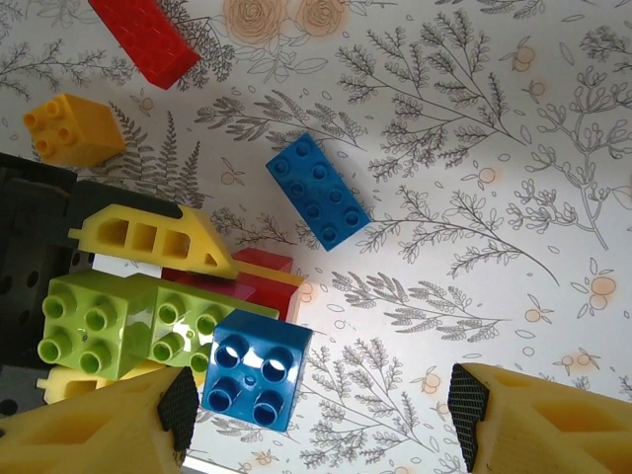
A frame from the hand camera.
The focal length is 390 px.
Q1. Which is horizontally closer to the left edge of the image, the blue oblong brick @ [318, 191] or the green brick @ [94, 324]?
A1. the green brick

Q2. Cropping away the upper part of the picture bit by bit, which of the green brick @ [94, 324] or the blue oblong brick @ [318, 191] is the last to remain?
A2. the green brick

Q3. If a cloth were dragged sideways across the view toward the left, which would be the final one it met, the blue square brick @ [255, 370] or the green brick @ [94, 324]?
A3. the green brick

